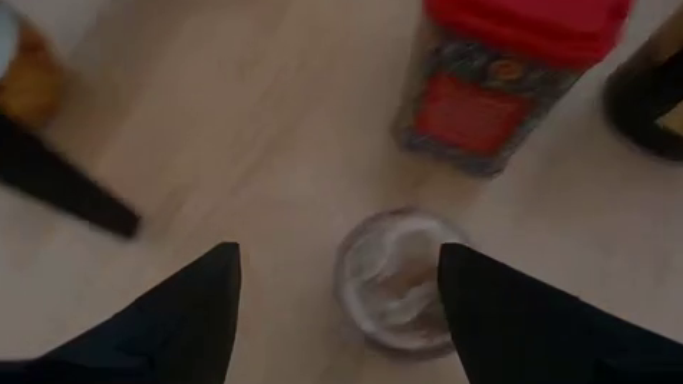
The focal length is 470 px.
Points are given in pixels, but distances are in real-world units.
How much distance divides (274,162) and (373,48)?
0.071m

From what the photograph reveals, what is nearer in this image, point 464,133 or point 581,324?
point 581,324

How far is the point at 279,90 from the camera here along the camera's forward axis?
0.669ft

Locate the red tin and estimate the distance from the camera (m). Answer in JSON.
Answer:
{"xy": [525, 37], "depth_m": 0.114}

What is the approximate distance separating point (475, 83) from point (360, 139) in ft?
0.220

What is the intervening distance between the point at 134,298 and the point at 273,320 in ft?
0.180

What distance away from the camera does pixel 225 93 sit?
20.3 cm

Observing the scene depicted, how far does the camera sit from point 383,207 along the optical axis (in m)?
0.187

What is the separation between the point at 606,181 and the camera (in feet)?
0.632

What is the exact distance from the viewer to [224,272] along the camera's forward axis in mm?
88

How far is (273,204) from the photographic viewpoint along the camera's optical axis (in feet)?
0.612

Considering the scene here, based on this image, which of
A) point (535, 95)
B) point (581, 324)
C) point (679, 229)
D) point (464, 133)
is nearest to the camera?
point (581, 324)

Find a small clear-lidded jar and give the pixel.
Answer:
[399, 282]

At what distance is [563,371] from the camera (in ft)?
0.221

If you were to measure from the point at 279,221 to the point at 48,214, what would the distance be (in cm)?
9.7

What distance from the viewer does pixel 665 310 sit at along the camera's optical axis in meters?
0.177

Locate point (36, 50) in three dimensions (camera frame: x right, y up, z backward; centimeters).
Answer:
(-12.5, 5.8, -17.8)

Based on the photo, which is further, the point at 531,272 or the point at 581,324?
the point at 531,272

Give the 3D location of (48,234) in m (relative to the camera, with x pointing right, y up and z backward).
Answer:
(-0.120, -0.017, -0.179)
